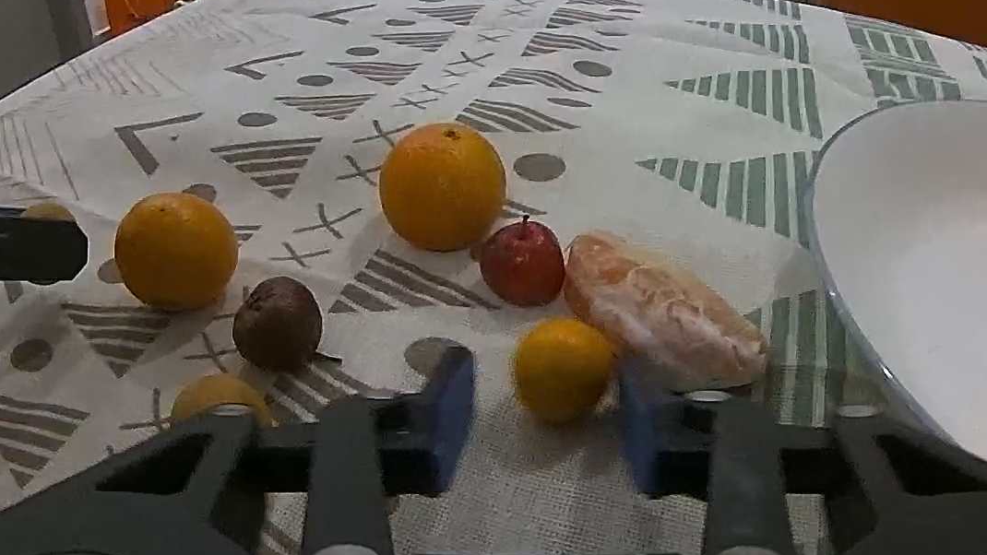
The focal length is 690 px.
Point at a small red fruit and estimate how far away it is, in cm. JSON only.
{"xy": [521, 263], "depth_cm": 19.4}
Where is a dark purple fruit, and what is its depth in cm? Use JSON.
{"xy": [276, 325], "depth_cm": 16.6}
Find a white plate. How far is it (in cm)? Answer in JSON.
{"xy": [921, 193], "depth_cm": 21.4}
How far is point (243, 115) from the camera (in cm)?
28.4
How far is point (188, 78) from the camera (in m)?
0.33
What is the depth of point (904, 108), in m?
0.23
